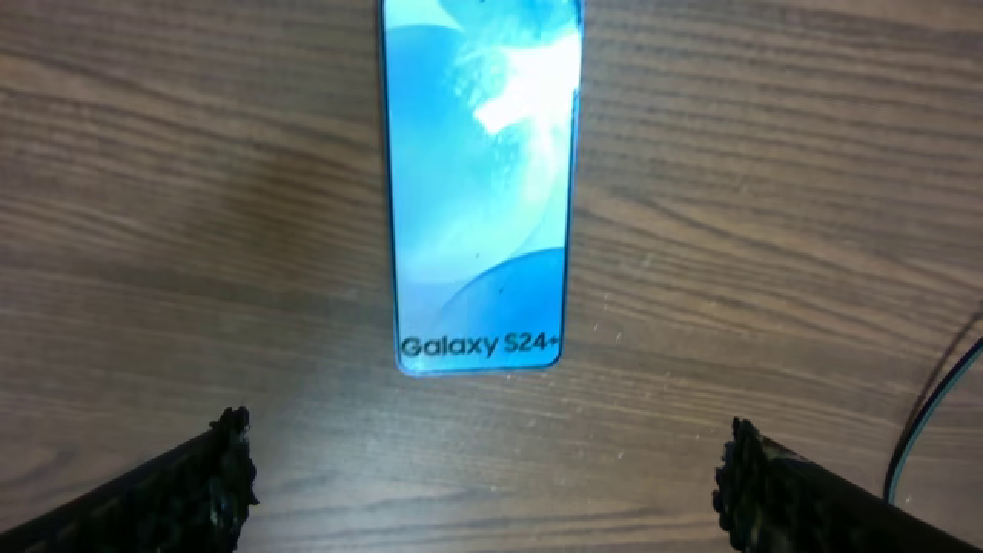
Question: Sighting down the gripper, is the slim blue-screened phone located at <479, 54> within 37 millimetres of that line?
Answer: no

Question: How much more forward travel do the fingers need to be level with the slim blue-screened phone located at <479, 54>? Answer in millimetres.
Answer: ~133 millimetres

